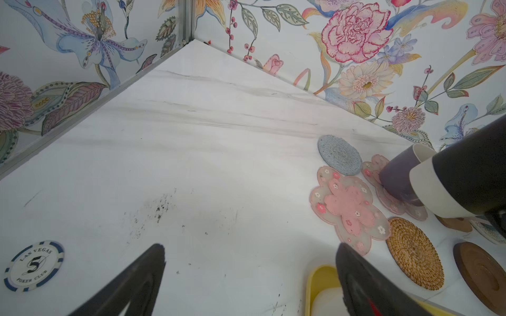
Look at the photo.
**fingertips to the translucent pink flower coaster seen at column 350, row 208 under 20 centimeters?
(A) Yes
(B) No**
B

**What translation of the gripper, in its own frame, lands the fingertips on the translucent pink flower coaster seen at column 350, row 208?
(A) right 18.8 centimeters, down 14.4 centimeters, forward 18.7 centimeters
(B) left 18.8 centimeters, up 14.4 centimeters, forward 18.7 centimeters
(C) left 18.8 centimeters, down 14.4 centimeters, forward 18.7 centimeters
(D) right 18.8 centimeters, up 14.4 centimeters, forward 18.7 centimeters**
A

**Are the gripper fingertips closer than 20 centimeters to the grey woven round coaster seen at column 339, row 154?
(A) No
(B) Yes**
A

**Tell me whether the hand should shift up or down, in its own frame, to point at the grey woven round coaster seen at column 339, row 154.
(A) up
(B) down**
B

